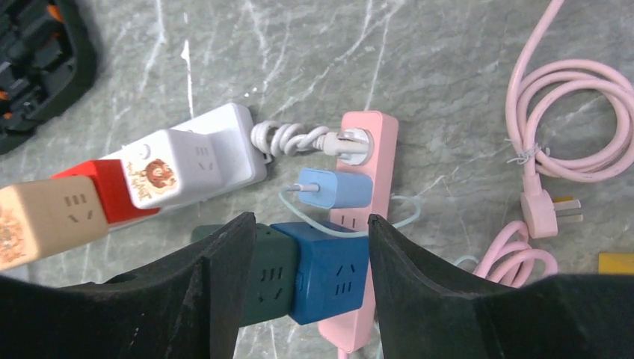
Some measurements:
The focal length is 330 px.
Which direction in the image should the light blue plug near (344, 192) move to be in line with the gripper? Say right or left.

left

right or left: gripper position relative to the pink power strip near (346, 328) in the photo?

left

In which horizontal direction in the image should the gripper be moved to increase its clearance from the blue cube plug near (333, 256)?

left

Would a 0.011 metres advance of the gripper push its fingertips past the spot where they're even with the blue cube plug near (333, 256)? (Y/N)

N

